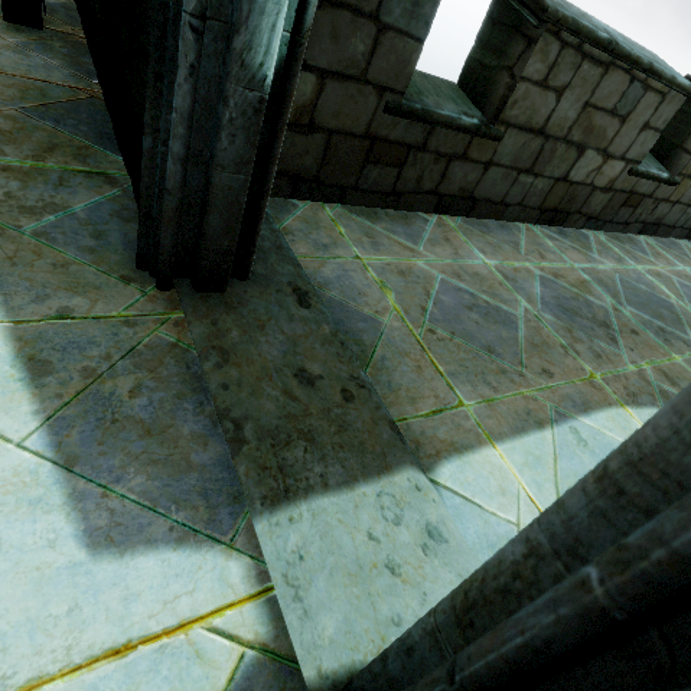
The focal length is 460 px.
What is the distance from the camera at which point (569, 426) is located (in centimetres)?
239

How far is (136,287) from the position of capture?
6.94ft

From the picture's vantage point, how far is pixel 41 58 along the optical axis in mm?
3514

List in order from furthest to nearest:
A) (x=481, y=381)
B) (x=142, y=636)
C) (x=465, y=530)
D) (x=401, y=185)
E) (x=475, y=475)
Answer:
(x=401, y=185) → (x=481, y=381) → (x=475, y=475) → (x=465, y=530) → (x=142, y=636)

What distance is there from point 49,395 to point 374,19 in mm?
2513

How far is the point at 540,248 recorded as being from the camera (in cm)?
416

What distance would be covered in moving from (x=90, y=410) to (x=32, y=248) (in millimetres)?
923

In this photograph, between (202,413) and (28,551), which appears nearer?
(28,551)

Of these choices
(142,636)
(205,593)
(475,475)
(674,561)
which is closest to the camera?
(674,561)

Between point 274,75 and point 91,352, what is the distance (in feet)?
4.03

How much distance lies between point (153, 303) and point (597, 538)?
1.95 metres

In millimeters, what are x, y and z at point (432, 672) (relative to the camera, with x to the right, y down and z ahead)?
(130, 483, 694)

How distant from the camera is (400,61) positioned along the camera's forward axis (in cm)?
280

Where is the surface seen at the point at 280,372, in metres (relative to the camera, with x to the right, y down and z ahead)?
(-0.26, 0.11, 1.95)

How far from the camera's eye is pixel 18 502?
1.37 metres

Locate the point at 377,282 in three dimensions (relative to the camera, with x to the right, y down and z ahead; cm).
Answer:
(20, -39, 280)

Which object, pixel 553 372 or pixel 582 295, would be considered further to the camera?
pixel 582 295

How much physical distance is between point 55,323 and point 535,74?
11.4 ft

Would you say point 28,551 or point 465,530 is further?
point 465,530

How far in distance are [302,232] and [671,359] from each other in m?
2.94

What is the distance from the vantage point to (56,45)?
3790 millimetres

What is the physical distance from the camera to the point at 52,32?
3.96 meters

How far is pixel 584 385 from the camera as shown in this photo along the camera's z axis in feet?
8.93
